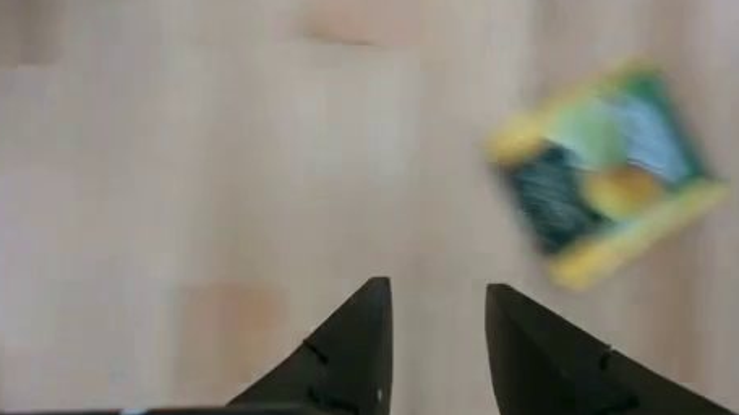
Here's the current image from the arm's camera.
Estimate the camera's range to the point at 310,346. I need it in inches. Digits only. 2.9
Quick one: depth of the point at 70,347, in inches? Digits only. 7.8
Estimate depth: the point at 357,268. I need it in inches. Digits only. 7.9
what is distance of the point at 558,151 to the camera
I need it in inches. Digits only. 7.9
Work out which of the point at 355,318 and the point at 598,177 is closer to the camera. point at 355,318
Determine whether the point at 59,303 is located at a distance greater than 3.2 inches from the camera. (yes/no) Yes.
